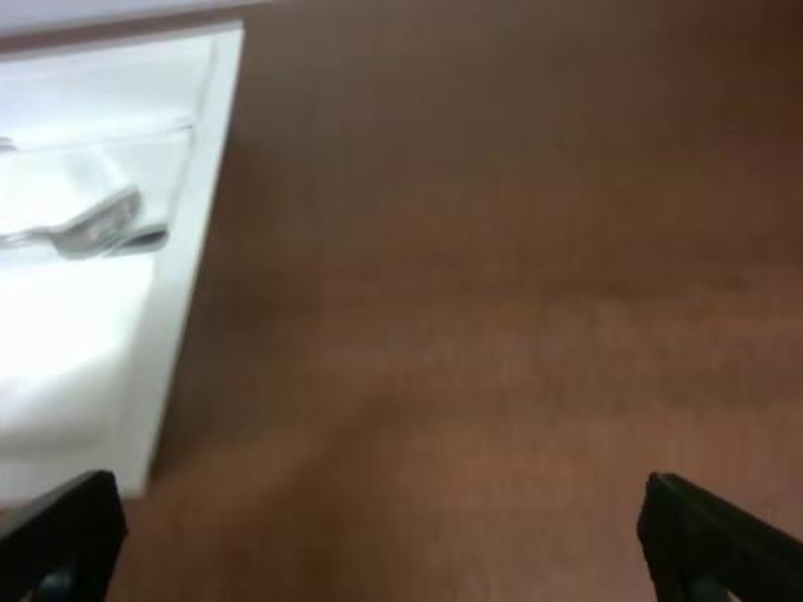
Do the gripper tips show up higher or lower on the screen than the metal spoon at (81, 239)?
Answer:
In the picture, the gripper tips appear lower than the metal spoon at (81, 239).
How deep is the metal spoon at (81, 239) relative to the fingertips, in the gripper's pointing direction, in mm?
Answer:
I'd say 231 mm.
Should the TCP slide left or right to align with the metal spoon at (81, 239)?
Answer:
Easy: left.
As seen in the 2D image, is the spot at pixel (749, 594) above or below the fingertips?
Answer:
The spot at pixel (749, 594) appears below the fingertips in the 2D image.
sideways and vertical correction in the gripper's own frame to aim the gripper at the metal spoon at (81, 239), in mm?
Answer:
It's 175 mm to the left and 29 mm down in the gripper's frame.
